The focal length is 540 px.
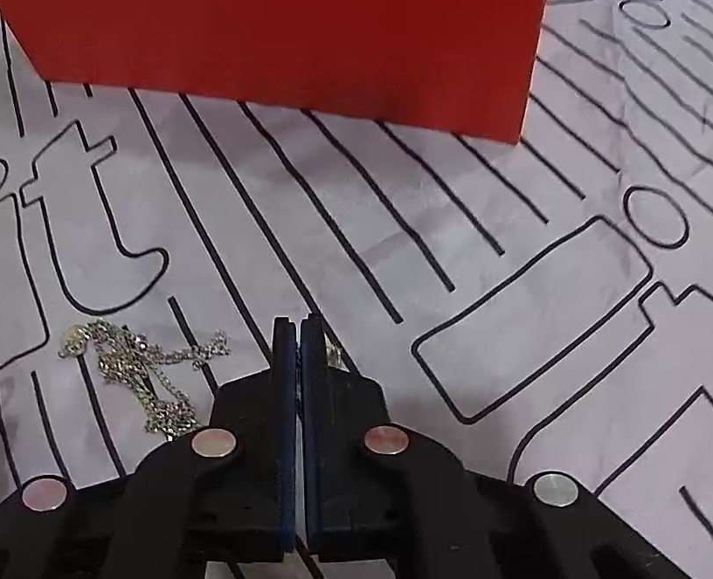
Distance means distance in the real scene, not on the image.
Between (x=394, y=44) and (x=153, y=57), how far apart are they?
3.88 inches

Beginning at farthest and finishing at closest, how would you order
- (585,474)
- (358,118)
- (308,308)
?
(358,118), (308,308), (585,474)

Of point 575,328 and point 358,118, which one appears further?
point 358,118

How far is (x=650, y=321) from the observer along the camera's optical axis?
14.7cm

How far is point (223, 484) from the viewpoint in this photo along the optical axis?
7.7 centimetres

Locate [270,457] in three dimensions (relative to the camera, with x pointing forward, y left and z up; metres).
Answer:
(0.083, 0.013, -0.027)

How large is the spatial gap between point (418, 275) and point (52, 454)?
127mm

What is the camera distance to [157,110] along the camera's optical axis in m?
0.201

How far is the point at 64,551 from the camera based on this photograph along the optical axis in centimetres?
6.0

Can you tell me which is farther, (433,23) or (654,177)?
(654,177)

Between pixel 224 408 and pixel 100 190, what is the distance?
0.131m

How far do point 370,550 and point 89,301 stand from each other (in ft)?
0.445

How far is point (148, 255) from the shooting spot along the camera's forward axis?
6.78 inches

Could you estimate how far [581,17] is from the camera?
0.205 metres

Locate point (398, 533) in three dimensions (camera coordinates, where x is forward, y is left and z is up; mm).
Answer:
(72, -7, -35)

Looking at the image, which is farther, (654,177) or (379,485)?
(654,177)

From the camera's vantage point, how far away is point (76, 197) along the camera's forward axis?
0.609ft

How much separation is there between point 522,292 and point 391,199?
0.169 feet

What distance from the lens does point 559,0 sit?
0.212 m

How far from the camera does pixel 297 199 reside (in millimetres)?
176

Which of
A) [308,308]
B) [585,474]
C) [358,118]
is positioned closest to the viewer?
[585,474]

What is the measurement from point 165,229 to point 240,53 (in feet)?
0.220

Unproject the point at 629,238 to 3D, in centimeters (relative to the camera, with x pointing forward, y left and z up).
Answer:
(15.8, -8.8, 1.3)
